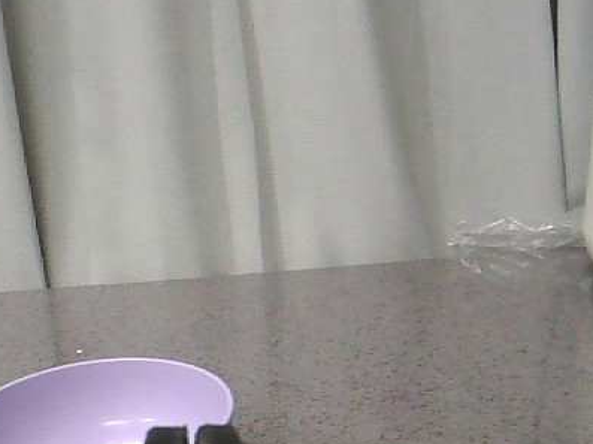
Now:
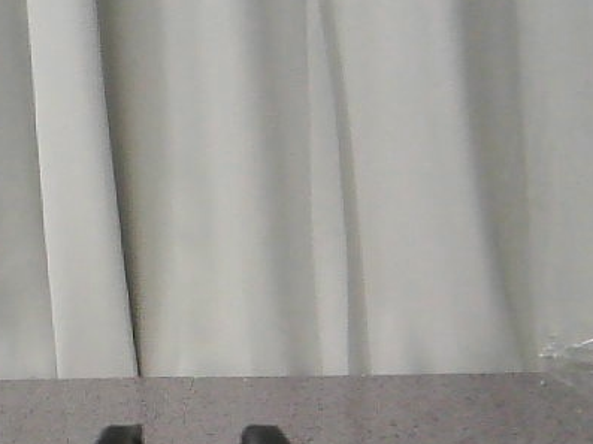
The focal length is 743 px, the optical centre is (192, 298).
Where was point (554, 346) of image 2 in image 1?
[462, 234]
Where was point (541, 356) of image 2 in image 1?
[449, 245]
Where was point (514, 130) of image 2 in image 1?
[410, 15]
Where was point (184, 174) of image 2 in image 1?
[84, 69]
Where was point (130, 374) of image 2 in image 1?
[38, 286]
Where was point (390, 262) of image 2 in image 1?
[298, 154]
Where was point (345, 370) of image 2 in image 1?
[259, 269]
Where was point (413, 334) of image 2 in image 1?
[324, 228]
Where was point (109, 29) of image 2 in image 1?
out of view
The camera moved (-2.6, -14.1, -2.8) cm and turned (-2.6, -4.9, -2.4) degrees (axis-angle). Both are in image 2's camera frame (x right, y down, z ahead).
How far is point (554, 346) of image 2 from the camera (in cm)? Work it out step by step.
In image 1: (462, 234)
Lens distortion: small
With the camera's turn undone = (462, 234) rotated by (2.6, 4.9, 2.4) degrees = (541, 210)
Parallax in y = 210 − 346 = -136 px
Pixels from centre = 210 − 298 = -88 px
Depth = (focal length × move down − pixels from centre × move ahead) ÷ parallax = (743 × (-14.1) − (-88) × (-2.8)) ÷ (-136) = (-10476.3 − 246.4) ÷ (-136) = -10722.7 ÷ (-136) = 78.8 cm
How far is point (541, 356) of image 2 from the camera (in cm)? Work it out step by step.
In image 1: (449, 245)
Lens distortion: small
With the camera's turn undone = (449, 245) rotated by (2.6, 4.9, 2.4) degrees = (527, 221)
Parallax in y = 221 − 356 = -135 px
Pixels from centre = 221 − 298 = -77 px
Depth = (focal length × move down − pixels from centre × move ahead) ÷ parallax = (743 × (-14.1) − (-77) × (-2.8)) ÷ (-135) = (-10476.3 − 215.6) ÷ (-135) = -10691.9 ÷ (-135) = 79.2 cm
